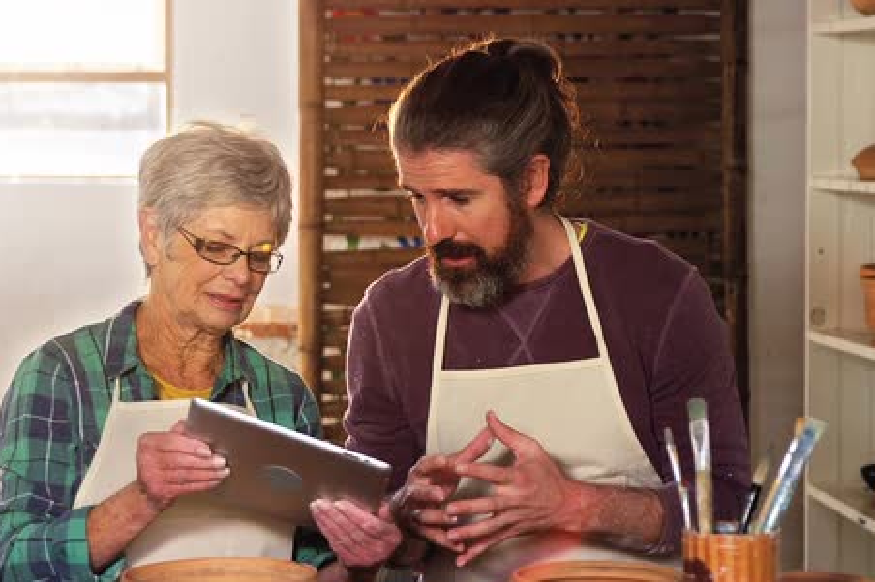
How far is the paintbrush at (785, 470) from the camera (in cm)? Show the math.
Edges: (815, 417), (761, 534)
True size across the view ≈ 13.9 cm
Size in pixels = √((815 - 761)² + (534 - 417)²) = 129 px
Focal length ≈ 1800 px
Depth = focal length · true size / size in pixels = 1800 · 13.9 / 129 = 194.0 cm
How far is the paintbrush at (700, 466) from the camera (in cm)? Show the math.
Edges: (696, 398), (706, 533)
True size across the view ≈ 14.6 cm
Size in pixels = √((706 - 696)² + (533 - 398)²) = 135 px
Depth = focal length · true size / size in pixels = 1800 · 14.6 / 135 = 194.7 cm
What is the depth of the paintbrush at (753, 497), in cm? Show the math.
Edges: (766, 454), (744, 531)
True size across the view ≈ 9.1 cm
Size in pixels = √((766 - 744)² + (531 - 454)²) = 80 px
Depth = focal length · true size / size in pixels = 1800 · 9.1 / 80 = 204.8 cm
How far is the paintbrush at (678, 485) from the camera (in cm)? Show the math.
Edges: (666, 428), (691, 530)
True size across the view ≈ 11.4 cm
Size in pixels = √((691 - 666)² + (530 - 428)²) = 105 px
Depth = focal length · true size / size in pixels = 1800 · 11.4 / 105 = 195.4 cm
